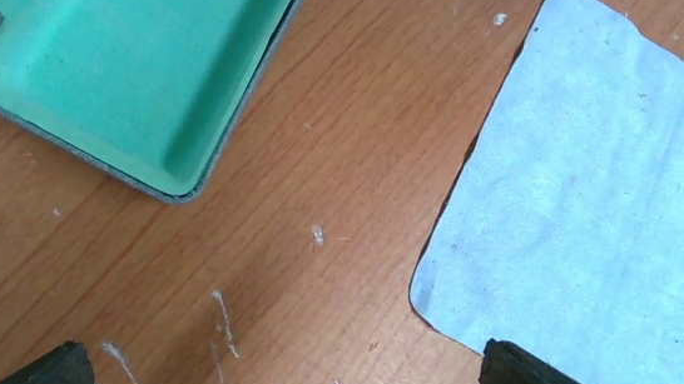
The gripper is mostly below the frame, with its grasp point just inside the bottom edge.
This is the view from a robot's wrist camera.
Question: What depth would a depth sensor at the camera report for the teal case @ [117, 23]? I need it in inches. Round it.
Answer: 6

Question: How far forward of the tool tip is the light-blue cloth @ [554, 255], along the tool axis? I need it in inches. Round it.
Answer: 3

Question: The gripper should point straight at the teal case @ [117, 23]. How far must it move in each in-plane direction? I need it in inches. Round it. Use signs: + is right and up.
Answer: -2, +2

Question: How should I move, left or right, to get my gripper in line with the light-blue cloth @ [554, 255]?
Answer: right

